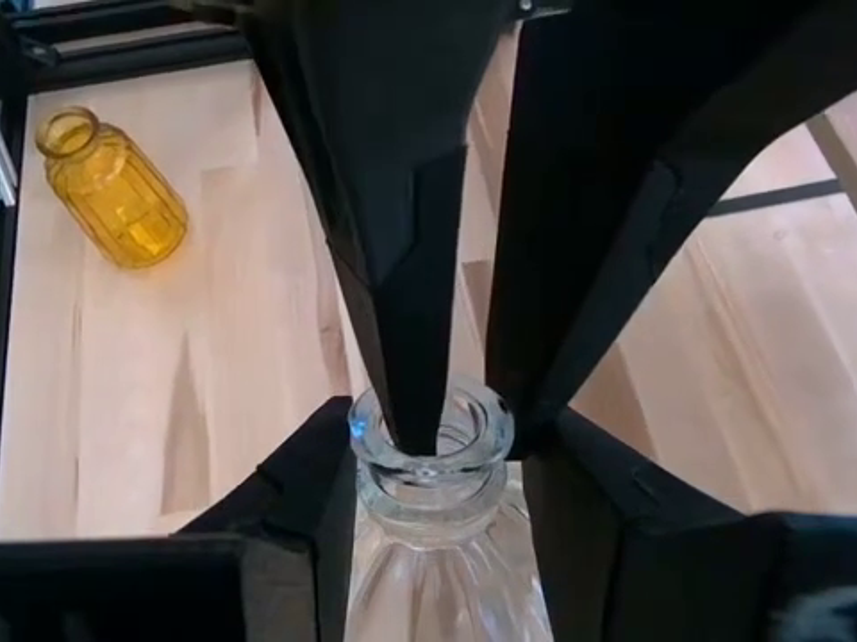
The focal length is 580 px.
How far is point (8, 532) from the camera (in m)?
0.345
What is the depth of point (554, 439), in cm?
8.6
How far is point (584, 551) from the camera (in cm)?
7.3
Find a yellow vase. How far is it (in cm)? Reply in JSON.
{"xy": [115, 193], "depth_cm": 35.8}
